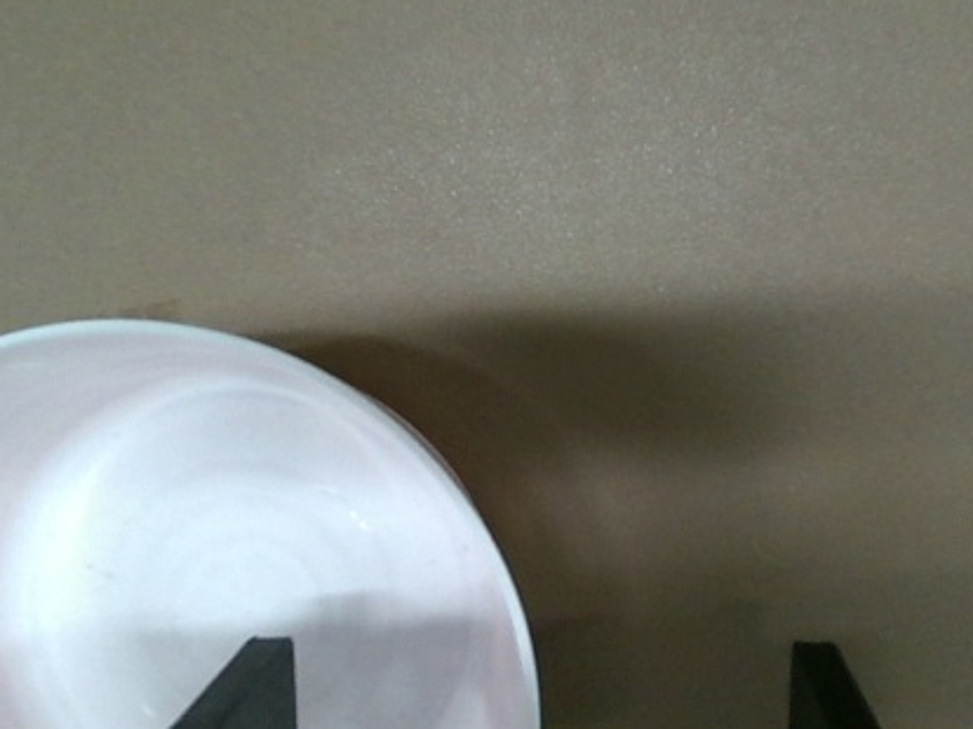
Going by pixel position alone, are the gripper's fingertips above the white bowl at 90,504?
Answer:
No.
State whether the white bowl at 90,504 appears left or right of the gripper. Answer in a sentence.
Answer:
Compared with the jaws, the white bowl at 90,504 is off to the left.
